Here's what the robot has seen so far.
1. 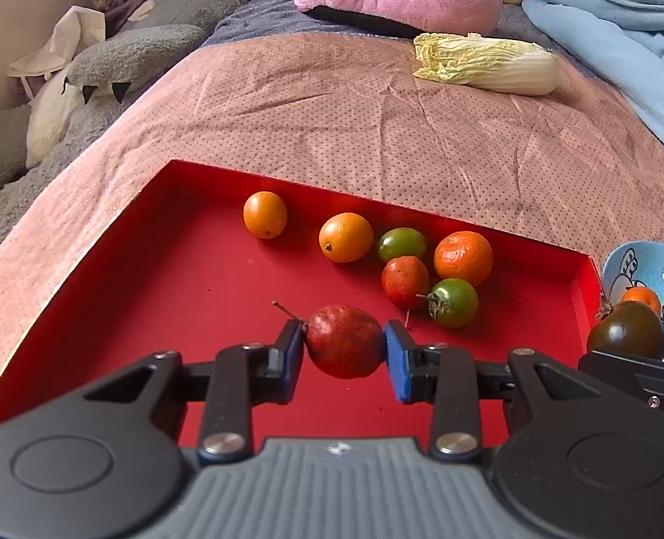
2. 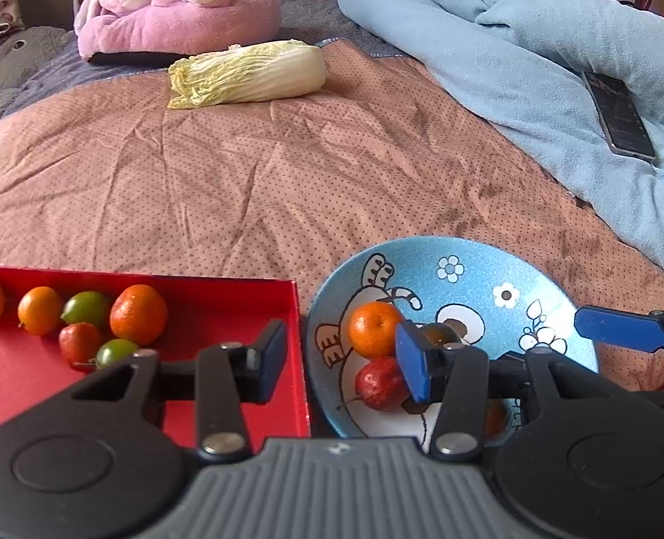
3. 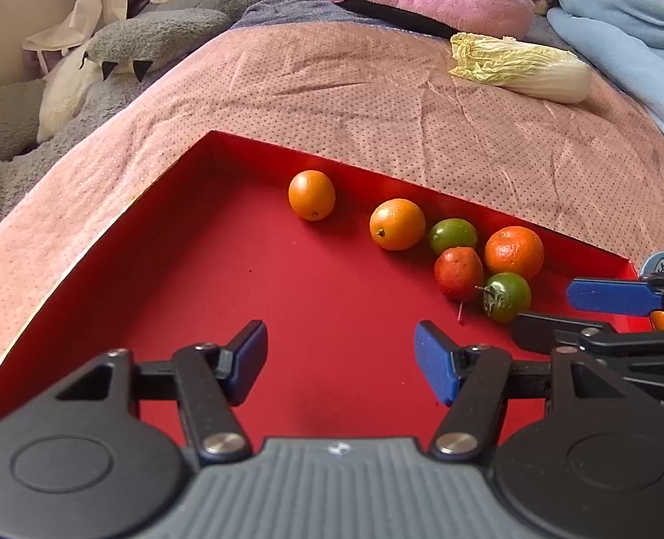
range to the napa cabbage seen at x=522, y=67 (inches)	16.8
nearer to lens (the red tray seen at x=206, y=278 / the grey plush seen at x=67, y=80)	red tray
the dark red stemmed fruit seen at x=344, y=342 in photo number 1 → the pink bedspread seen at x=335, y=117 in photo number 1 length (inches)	12.4
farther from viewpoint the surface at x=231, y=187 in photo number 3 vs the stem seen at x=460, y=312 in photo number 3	surface at x=231, y=187 in photo number 3
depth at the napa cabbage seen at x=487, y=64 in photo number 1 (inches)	17.4
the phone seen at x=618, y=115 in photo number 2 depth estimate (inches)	15.8
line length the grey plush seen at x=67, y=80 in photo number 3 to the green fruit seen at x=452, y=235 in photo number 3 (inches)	34.9
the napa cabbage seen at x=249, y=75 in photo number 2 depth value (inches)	17.5
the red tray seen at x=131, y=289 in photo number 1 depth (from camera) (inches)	9.2
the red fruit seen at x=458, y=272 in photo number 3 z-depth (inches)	8.6
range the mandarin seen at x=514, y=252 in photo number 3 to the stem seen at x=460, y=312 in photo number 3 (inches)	2.0
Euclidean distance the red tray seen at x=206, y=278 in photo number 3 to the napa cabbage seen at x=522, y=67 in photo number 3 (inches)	18.3
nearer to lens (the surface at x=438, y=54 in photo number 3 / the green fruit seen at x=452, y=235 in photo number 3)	green fruit seen at x=452, y=235 in photo number 3
